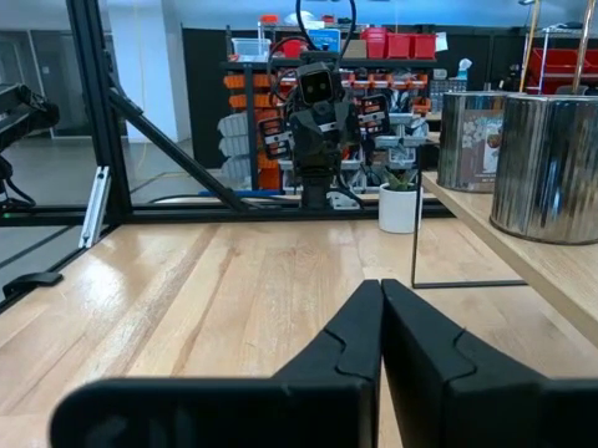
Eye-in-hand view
Between the spot at pixel (261, 171) and the spot at pixel (87, 381), the one lying at greater depth is the spot at pixel (261, 171).
The distance from the camera to the spot at pixel (165, 271) comes out to 0.567 m.
From the lens, the spot at pixel (477, 36) is about 4.387 m away.
Looking through the camera, the spot at pixel (279, 249) is about 0.629 m away.
Between the spot at pixel (198, 35) and the spot at pixel (113, 368), the object deeper in the scene is the spot at pixel (198, 35).
From the spot at pixel (198, 35) to the spot at pixel (113, 368) it is 3.974 m.
The actual distance between the spot at pixel (87, 381) and the spot at pixel (165, 271) is close to 0.218 m.
Measured point to point, the spot at pixel (261, 171) and the spot at pixel (279, 249) are 2.168 m apart.
